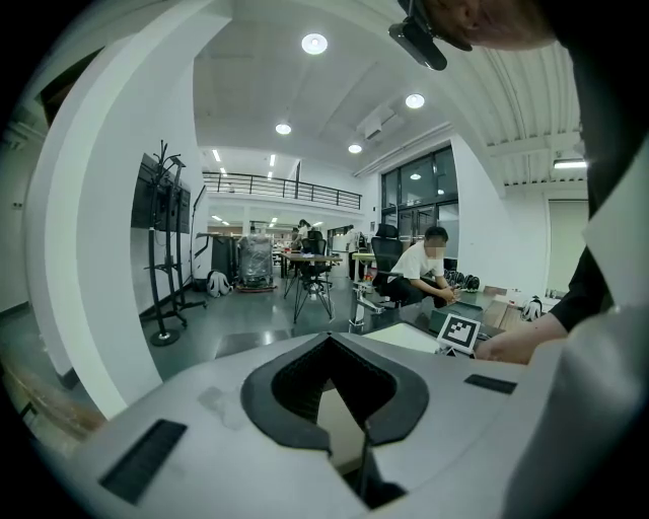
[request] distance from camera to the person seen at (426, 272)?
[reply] 134.3 cm.
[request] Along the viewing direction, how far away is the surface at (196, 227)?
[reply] 229.0 cm.
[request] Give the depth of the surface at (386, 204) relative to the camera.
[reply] 641.9 cm.
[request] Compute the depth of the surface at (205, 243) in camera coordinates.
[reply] 227.0 cm.
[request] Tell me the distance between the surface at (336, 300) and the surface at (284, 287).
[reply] 116.2 cm.
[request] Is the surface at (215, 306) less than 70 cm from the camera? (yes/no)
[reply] No.
